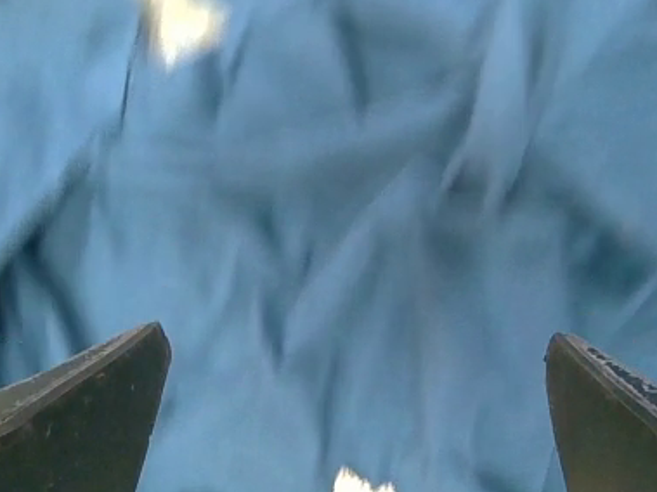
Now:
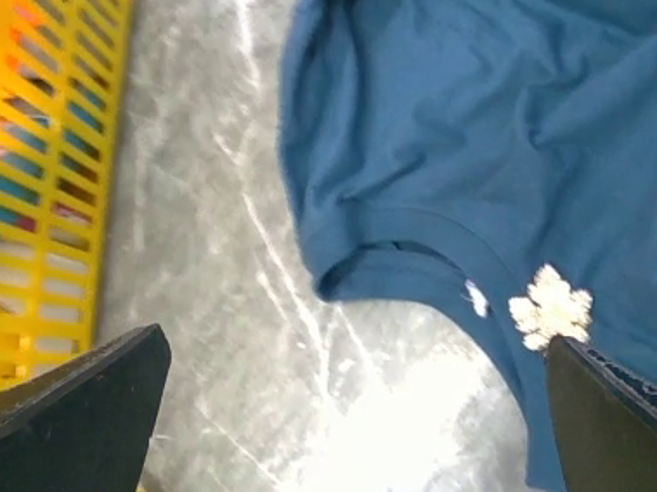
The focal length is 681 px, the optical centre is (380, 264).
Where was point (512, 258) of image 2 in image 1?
[303, 480]
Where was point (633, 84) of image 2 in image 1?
[359, 266]
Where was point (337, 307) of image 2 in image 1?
out of view
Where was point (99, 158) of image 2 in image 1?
out of view
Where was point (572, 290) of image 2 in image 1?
[374, 487]
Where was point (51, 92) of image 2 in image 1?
out of view
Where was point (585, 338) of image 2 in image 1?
out of view
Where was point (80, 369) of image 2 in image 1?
on the gripper
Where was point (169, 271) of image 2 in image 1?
out of view
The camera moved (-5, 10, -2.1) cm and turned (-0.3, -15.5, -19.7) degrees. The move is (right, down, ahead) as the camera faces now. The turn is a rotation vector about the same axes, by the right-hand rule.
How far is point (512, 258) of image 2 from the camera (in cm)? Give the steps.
Match in image 1: (303, 480)
Lens distortion: small
Without the rotation = (303, 480) rotated by (0.3, 15.5, 19.7) degrees = (417, 467)
Shift in y = 467 - 258 = 209 px
Pixels from centre = 467 - 264 = 203 px
Depth = (focal length · move down - pixels from centre · move ahead) / shift = (681 · 10 - 203 · (-2.1)) / 209 = (6810 - (-426.3)) / 209 = 7236.3 / 209 = 34.6 cm
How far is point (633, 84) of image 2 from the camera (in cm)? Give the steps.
Match in image 1: (359, 266)
Lens distortion: small
Without the rotation = (359, 266) rotated by (0.3, 15.5, 19.7) degrees = (544, 287)
Shift in y = 287 - 84 = 203 px
Pixels from centre = 287 - 264 = 23 px
Depth = (focal length · move down - pixels from centre · move ahead) / shift = (681 · 10 - 23 · (-2.1)) / 203 = (6810 - (-48.3)) / 203 = 6858.3 / 203 = 33.8 cm
